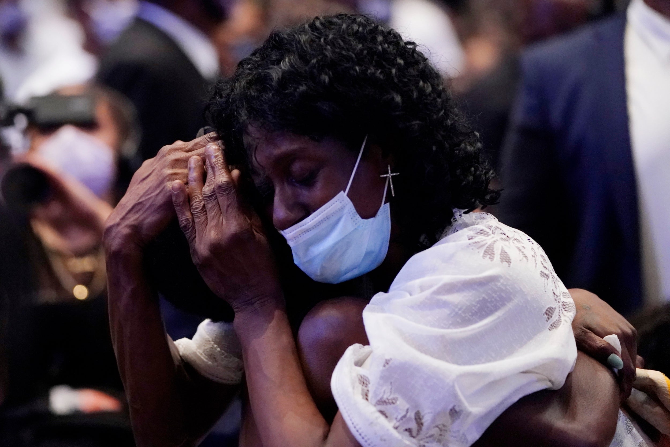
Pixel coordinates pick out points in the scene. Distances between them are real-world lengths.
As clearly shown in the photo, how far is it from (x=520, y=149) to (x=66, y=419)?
216 centimetres

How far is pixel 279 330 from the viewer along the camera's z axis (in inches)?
120

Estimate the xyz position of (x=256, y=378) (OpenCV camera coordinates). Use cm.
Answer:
(-14, 27, 297)

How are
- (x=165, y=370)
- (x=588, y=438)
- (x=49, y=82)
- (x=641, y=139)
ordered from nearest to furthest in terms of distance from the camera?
(x=588, y=438) → (x=165, y=370) → (x=641, y=139) → (x=49, y=82)

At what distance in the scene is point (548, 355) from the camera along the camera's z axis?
2.72m

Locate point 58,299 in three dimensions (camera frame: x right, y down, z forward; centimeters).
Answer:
(-90, 25, 546)

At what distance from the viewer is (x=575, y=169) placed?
569cm

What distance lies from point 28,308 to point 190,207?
1.85 metres

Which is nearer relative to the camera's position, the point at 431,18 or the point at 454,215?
the point at 454,215

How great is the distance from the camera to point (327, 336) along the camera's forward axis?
2.92m

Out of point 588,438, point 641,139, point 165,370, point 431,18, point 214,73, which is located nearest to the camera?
point 588,438

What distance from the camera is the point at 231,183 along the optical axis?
3.15 m

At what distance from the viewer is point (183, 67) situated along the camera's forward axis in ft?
22.6

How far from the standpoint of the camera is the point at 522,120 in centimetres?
597

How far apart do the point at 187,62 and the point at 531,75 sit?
5.35ft

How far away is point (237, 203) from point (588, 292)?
0.88m

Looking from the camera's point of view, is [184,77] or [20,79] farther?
[20,79]

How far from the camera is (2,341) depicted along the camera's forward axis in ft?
15.0

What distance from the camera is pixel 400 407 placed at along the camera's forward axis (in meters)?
2.57

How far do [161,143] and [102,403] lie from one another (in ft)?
6.24

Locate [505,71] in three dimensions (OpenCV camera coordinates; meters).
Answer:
(0.76, -0.68, 7.45)

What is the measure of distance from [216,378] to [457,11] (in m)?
8.87

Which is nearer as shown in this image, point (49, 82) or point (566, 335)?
point (566, 335)
